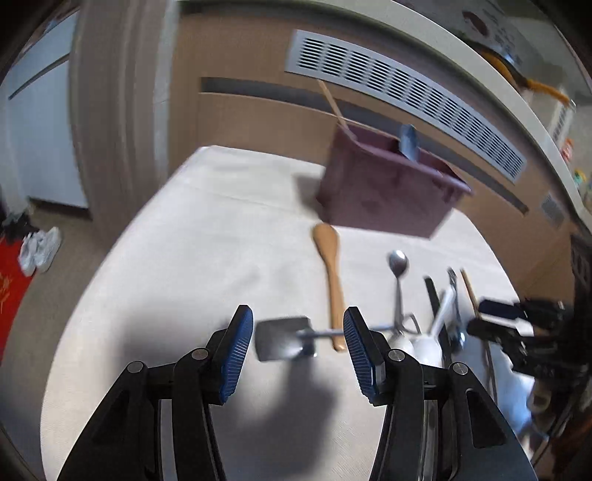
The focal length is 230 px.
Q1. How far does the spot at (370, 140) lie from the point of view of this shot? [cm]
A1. 25.2 cm.

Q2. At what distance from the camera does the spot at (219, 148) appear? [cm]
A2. 32.9 cm.

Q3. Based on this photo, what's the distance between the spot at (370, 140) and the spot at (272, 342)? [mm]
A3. 252 mm.

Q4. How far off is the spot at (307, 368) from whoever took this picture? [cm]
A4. 13.9 cm.

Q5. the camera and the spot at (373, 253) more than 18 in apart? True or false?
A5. False.

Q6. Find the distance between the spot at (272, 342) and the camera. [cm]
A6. 14.7 cm.

